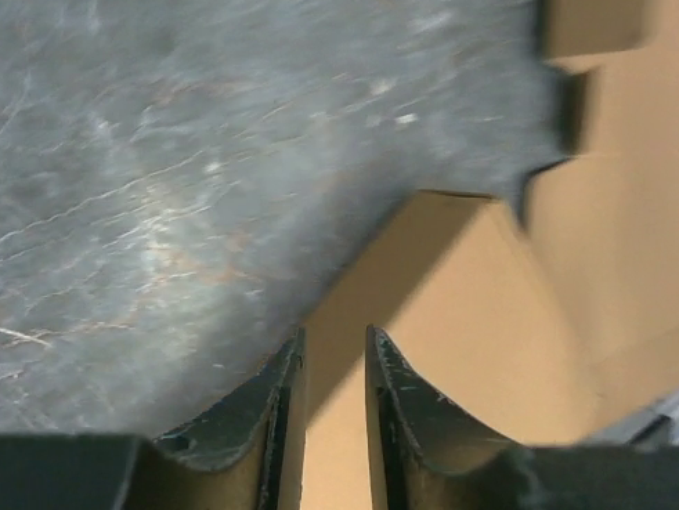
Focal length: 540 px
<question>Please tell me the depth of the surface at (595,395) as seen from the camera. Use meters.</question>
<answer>The depth is 0.345 meters.</answer>
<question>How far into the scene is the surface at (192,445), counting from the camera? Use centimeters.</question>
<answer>The surface at (192,445) sits about 7.3 centimeters away.</answer>
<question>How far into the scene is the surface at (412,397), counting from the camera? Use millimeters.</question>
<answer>The camera is 95 millimeters from the surface at (412,397).</answer>
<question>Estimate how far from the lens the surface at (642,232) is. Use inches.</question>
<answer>Roughly 19.1 inches.</answer>
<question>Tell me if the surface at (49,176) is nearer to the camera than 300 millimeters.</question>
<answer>yes</answer>
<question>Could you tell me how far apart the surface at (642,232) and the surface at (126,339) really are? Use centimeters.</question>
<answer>Estimated: 44.6 centimeters.</answer>
